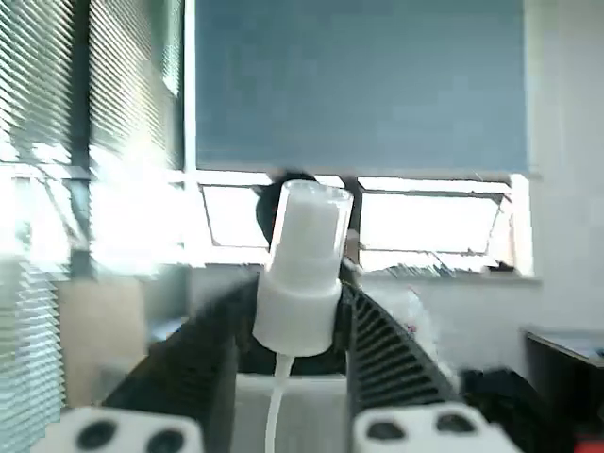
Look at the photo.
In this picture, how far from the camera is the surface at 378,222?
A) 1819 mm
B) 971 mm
A
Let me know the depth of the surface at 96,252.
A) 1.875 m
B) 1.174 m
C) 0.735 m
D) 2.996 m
B
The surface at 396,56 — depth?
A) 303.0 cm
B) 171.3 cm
B
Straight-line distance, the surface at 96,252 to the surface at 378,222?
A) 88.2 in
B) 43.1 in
B
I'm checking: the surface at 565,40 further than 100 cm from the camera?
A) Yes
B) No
A
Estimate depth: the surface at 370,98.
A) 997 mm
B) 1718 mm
B
